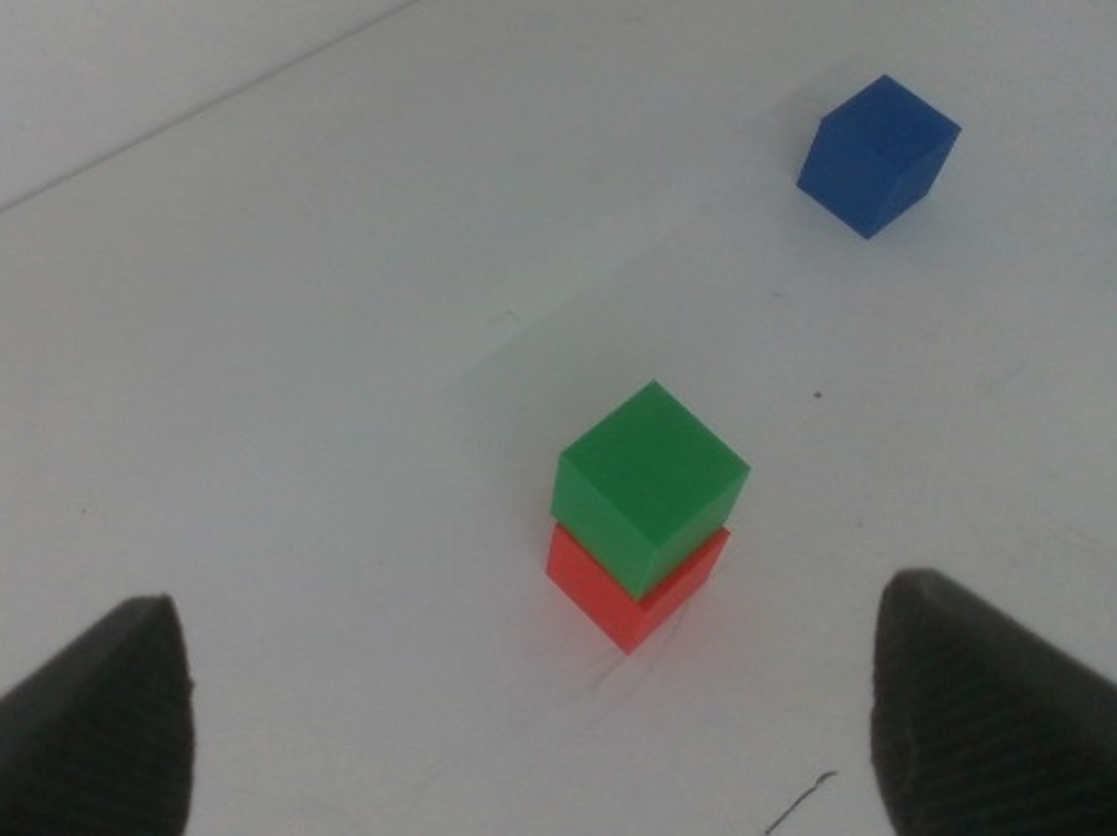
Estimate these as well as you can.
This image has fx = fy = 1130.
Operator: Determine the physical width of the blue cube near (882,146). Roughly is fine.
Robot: 7 centimeters
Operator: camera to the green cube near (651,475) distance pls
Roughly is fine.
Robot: 40 centimeters
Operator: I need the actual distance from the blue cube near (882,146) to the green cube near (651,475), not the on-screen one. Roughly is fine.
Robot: 27 centimeters
